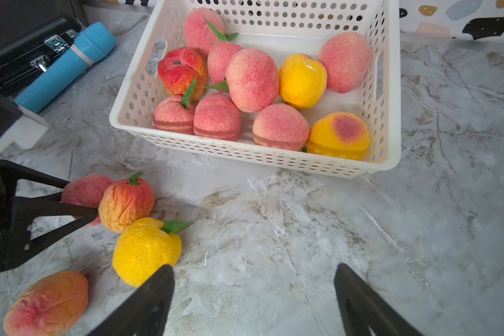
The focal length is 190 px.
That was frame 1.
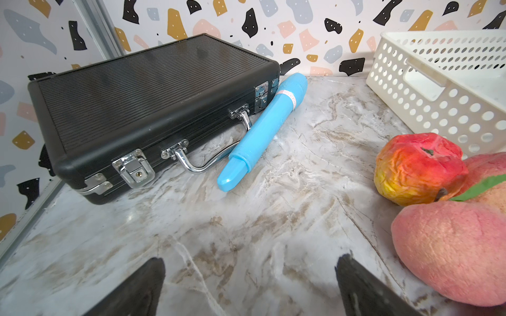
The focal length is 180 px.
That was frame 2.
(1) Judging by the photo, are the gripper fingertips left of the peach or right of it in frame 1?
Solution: left
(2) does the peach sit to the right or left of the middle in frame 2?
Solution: right
